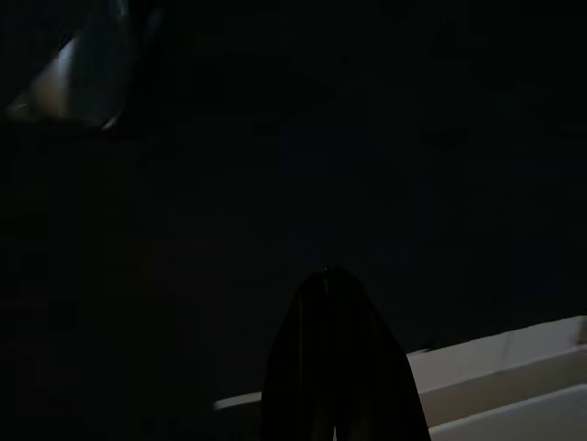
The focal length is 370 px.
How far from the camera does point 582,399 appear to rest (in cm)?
84.5
